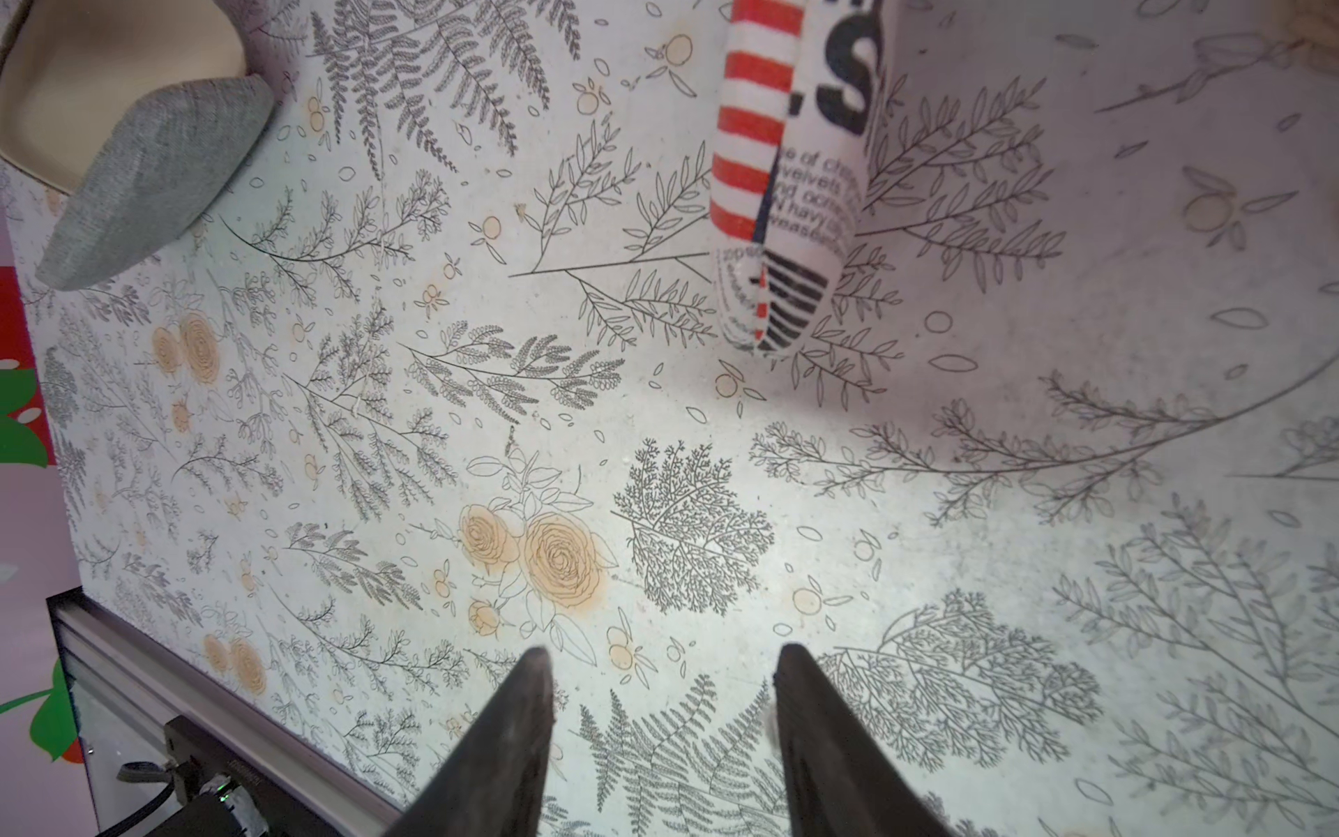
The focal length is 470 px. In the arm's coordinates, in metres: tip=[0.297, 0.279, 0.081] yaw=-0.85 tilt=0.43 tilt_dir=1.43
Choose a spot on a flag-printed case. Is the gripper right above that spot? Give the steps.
Flag-printed case: pixel (782, 181)
Where the gripper would land: (725, 540)
Gap right in the image ≈ 0.018 m
Gap up in the image ≈ 0.093 m
Image right, in the arm's axes = (cos(yaw), sin(yaw)) = (cos(-0.85), sin(-0.85)) = (0.660, -0.751)
Image up, in the arm's axes = (-sin(yaw), cos(yaw)) = (0.751, 0.660)
Move = gap right * image right + gap up * image up = 0.018 * (0.660, -0.751) + 0.093 * (0.751, 0.660) = (0.082, 0.048) m
Goal = tip + move = (0.297, 0.279) + (0.082, 0.048) = (0.379, 0.327) m
Length of the move = sqrt(0.082^2 + 0.048^2) = 0.095 m
Lined up (within 0.02 m)? 0.095 >= 0.02, so no
